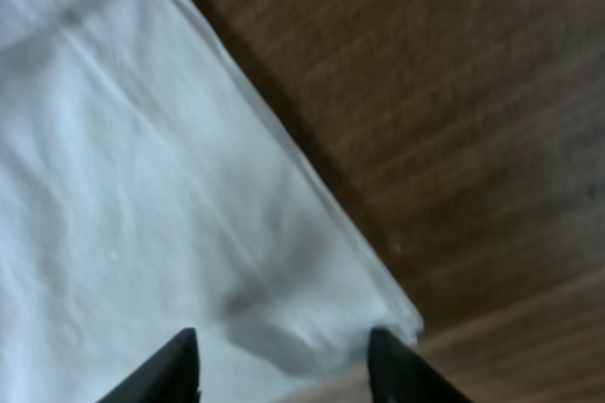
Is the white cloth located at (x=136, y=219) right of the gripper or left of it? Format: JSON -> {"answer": "left"}
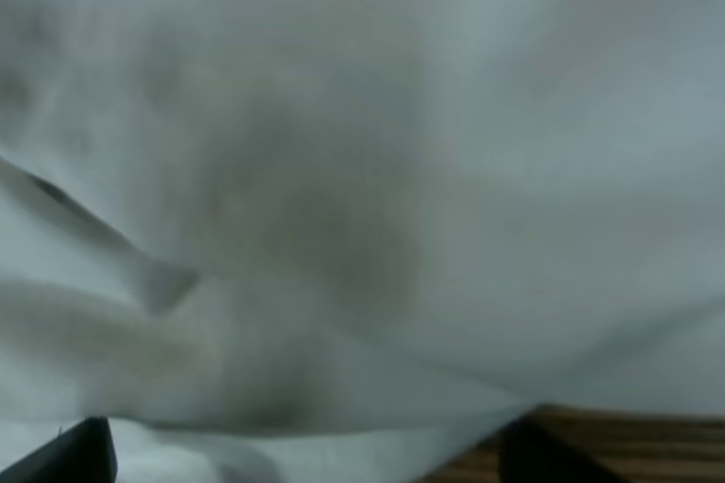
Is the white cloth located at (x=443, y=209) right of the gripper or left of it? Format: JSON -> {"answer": "right"}
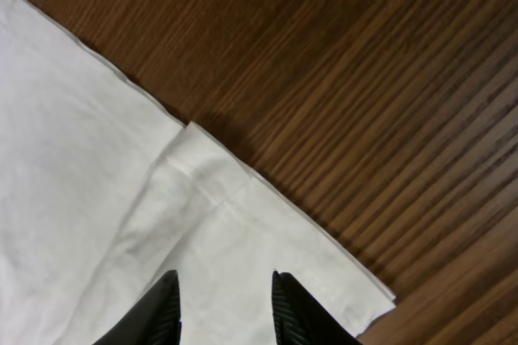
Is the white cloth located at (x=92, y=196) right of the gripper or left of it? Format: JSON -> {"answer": "left"}
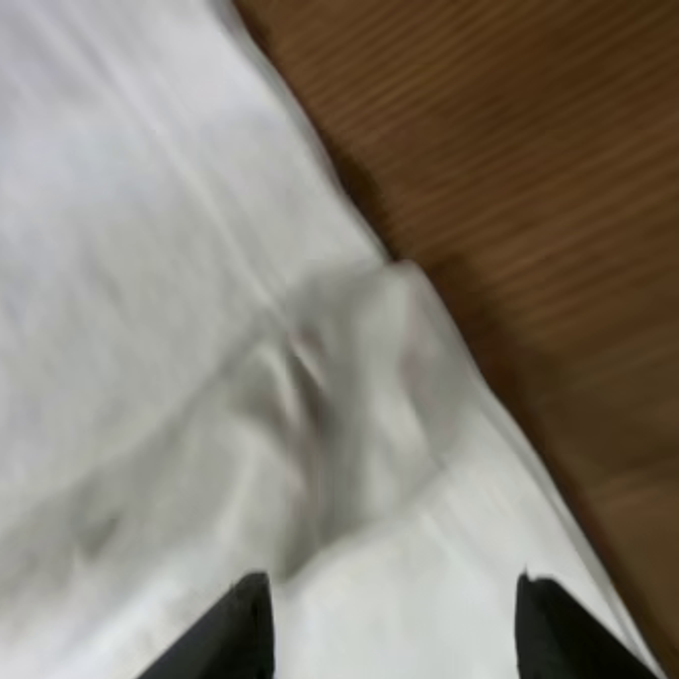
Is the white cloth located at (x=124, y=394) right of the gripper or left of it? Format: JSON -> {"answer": "left"}
